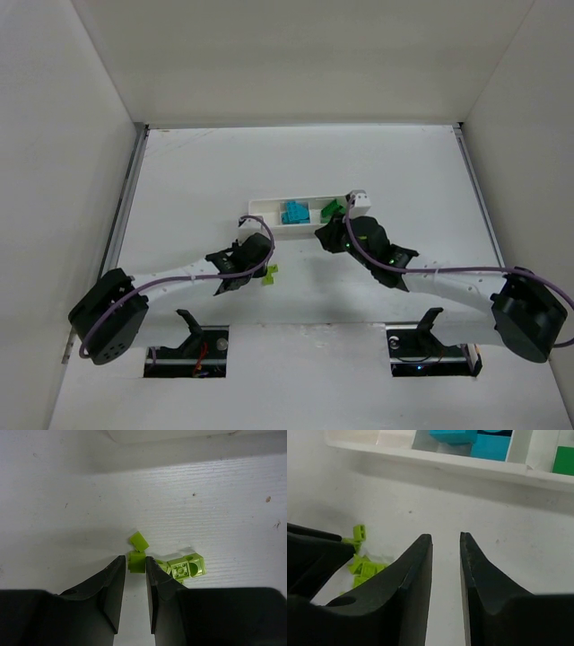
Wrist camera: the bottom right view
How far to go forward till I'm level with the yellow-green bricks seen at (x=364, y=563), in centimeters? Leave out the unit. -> 6.6
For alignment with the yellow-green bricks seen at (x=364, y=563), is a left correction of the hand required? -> Yes.
